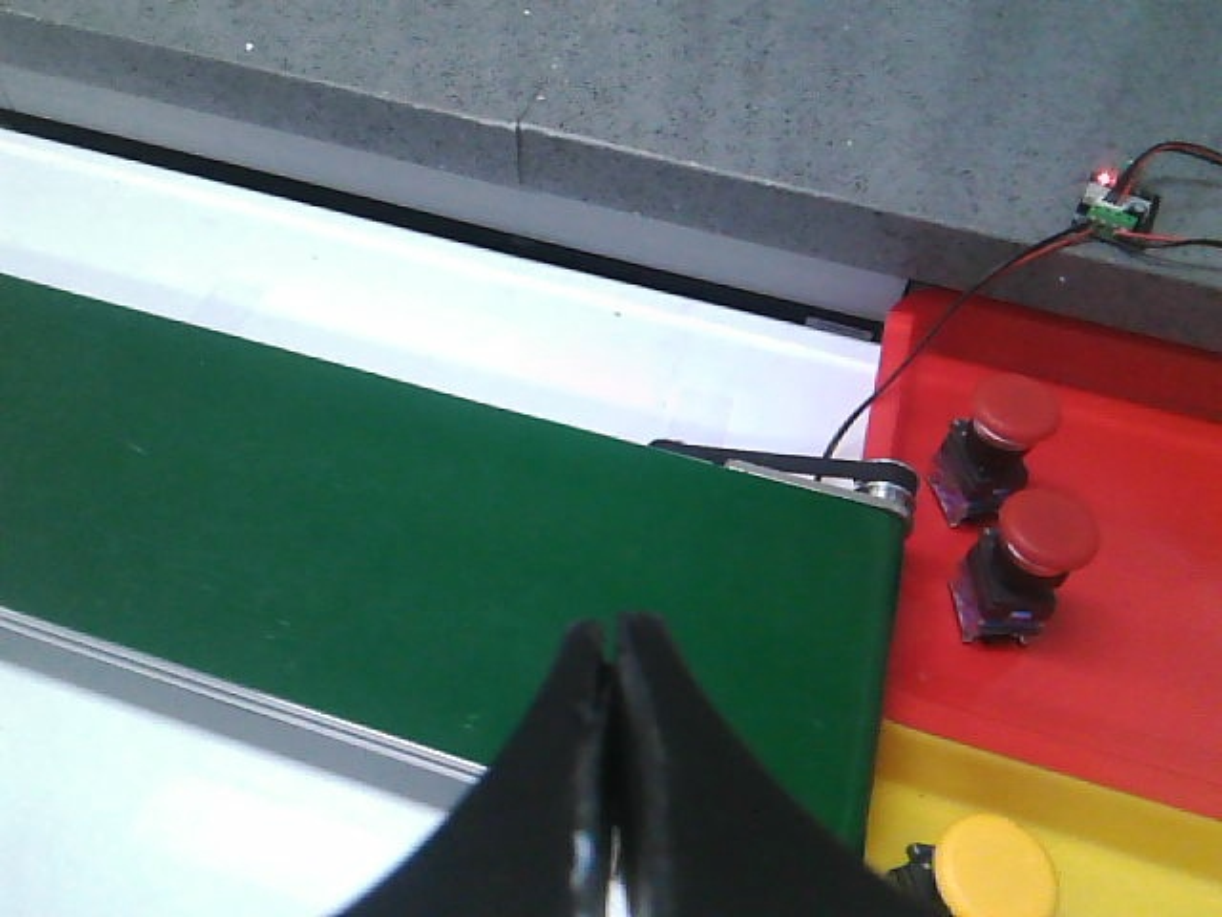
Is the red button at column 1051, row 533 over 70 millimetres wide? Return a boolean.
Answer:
False
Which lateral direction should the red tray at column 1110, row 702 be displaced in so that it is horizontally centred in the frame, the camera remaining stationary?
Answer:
Left.
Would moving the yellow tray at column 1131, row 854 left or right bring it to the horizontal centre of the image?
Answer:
Left.
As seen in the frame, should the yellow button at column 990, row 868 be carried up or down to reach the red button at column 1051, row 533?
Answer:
Up.
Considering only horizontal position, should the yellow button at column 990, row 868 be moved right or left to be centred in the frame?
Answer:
Left.
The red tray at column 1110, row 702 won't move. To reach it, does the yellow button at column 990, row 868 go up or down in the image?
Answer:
Up.
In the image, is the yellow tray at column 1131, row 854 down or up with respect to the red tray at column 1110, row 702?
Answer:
Down.
